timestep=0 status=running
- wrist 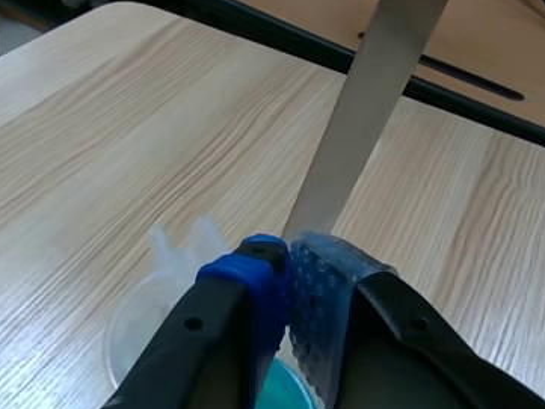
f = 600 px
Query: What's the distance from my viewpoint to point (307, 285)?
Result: 111 mm.
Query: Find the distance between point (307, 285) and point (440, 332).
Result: 30 mm.
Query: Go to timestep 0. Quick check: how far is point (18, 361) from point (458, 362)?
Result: 268 mm.
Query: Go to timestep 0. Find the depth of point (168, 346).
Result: 83 mm.
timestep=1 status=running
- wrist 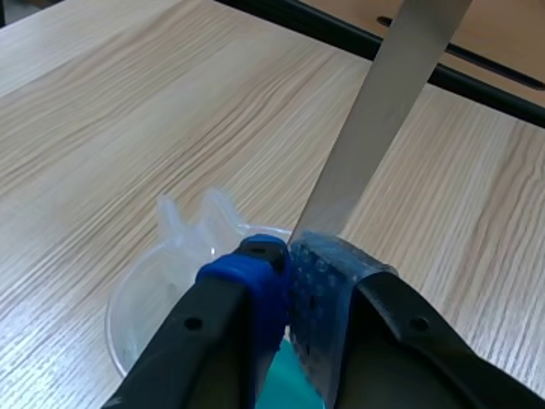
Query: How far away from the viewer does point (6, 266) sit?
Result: 305 mm.
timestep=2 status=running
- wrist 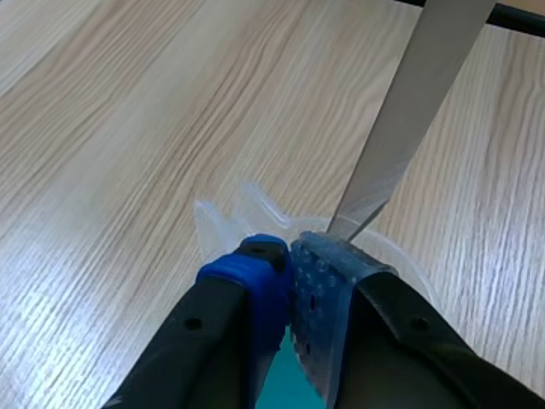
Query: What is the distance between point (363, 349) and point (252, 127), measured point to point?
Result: 330 mm.
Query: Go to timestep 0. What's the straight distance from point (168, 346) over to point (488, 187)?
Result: 430 mm.
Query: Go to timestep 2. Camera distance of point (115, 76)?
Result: 437 mm.
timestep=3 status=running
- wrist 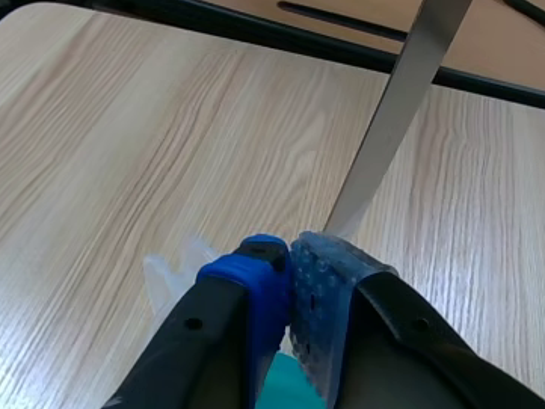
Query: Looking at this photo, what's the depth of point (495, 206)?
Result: 450 mm.
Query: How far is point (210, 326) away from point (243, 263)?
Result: 22 mm.
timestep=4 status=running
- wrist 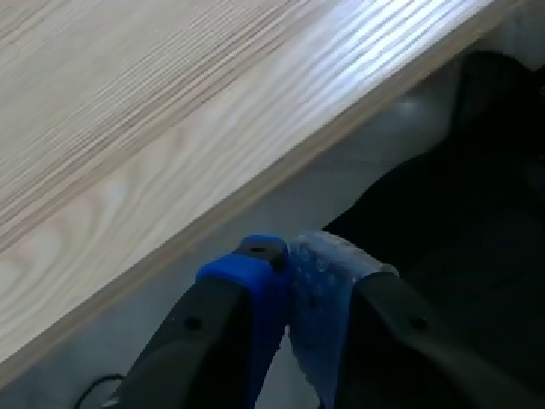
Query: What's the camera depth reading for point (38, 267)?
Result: 215 mm.
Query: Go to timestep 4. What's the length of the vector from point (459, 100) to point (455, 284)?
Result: 159 mm.
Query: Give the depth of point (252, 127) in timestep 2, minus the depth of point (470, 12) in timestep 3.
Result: -263 mm.
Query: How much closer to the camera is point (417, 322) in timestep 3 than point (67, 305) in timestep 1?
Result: 205 mm.
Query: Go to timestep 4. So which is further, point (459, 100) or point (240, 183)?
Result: Point (459, 100).
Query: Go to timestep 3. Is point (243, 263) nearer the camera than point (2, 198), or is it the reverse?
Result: Point (243, 263).
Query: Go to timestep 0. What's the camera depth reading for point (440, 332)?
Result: 87 mm.
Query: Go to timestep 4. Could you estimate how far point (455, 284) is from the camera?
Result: 394 mm.
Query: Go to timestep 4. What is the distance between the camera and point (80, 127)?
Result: 233 mm.
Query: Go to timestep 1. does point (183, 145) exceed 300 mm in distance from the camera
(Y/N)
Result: Y.
